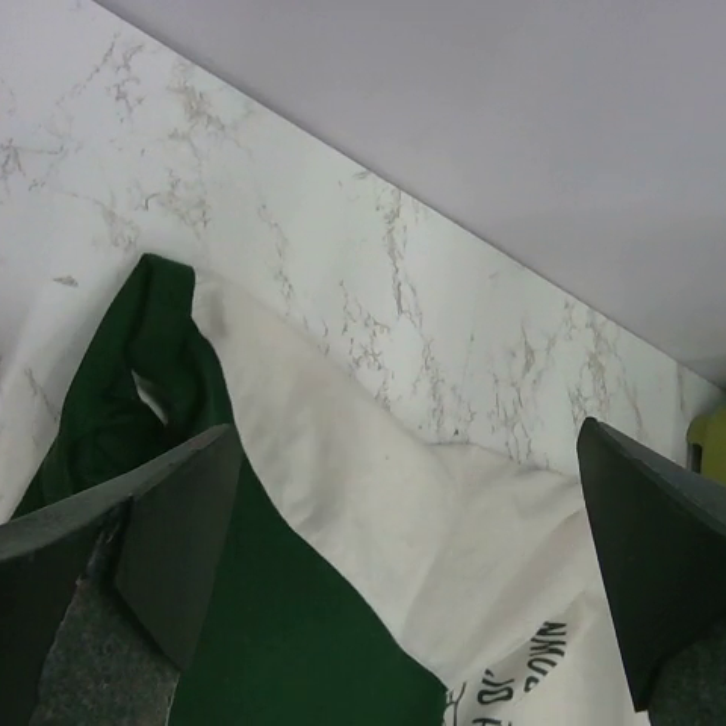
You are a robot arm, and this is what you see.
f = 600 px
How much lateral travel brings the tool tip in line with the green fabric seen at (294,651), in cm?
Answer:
Left by 7.0 centimeters.
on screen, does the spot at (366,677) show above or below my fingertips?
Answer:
Below.
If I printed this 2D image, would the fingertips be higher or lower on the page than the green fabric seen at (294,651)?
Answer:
Higher.
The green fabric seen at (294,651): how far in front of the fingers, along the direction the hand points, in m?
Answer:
0.014 meters.
